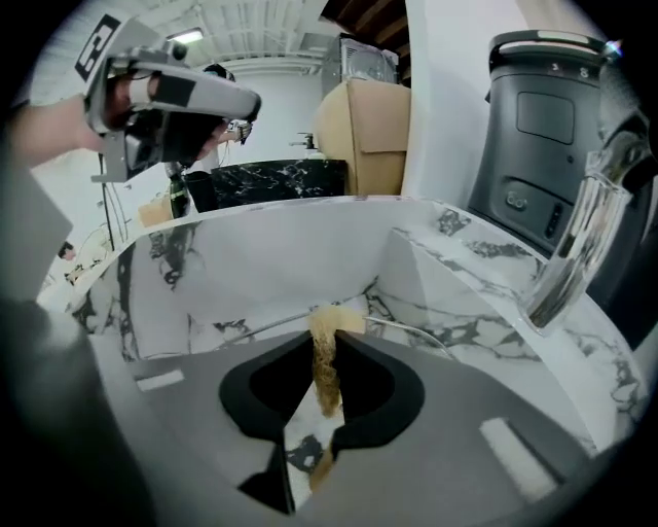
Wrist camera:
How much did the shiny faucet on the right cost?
Can't tell from the photo.
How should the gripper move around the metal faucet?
Keep clear of the faucet and move slowly so that nothing knocks against it.
Could you estimate how far the marble sink at x=257, y=269 is from the camera? Tell me briefly.
Approximately 18.0 cm.
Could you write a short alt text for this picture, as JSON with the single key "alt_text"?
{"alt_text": "Wrist-camera view of a gripper over a white basin with dark marble veining, with a shiny metal faucet on the right and another handheld device at upper left."}
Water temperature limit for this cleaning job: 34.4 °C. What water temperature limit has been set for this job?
The water temperature limit is 34.4 °C.
